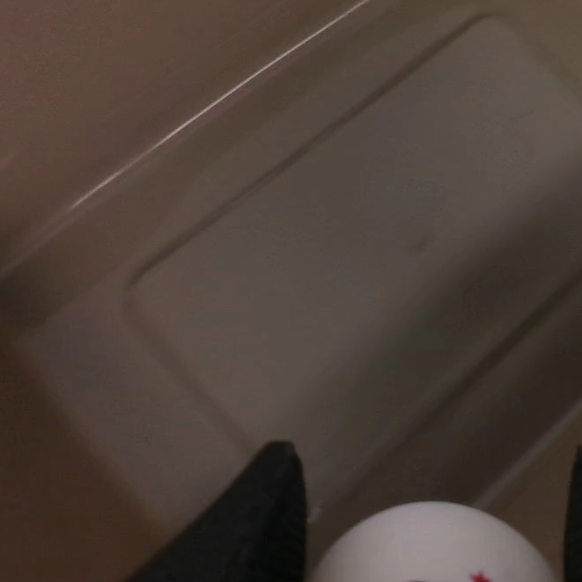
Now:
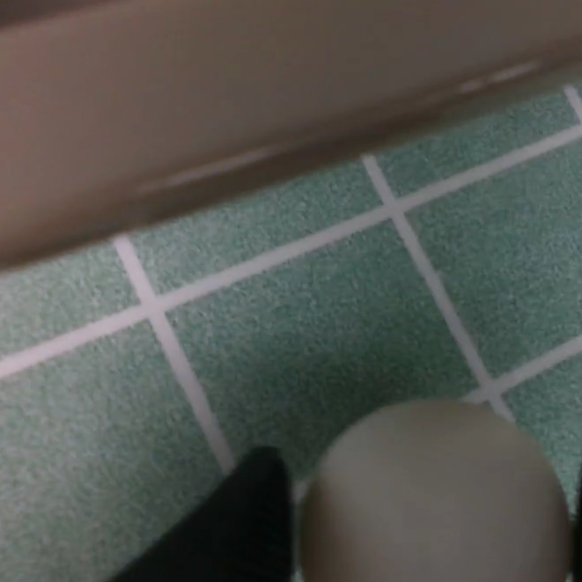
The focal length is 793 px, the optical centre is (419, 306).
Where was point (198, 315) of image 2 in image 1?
out of view
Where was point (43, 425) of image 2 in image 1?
out of view
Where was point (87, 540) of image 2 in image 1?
out of view
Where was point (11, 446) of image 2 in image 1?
out of view
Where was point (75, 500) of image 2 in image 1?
out of view
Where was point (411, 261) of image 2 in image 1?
hidden
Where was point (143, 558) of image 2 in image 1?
on the gripper
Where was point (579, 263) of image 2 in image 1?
out of view
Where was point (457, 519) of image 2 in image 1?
out of view
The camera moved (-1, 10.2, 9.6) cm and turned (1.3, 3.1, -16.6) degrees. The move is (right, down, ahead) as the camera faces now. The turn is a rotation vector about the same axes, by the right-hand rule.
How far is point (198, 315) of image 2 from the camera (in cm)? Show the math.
In image 1: out of view, so can't triangulate
Depth ≈ 14.1 cm
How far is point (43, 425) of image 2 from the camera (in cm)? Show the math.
In image 1: out of view, so can't triangulate
Depth ≈ 13.0 cm
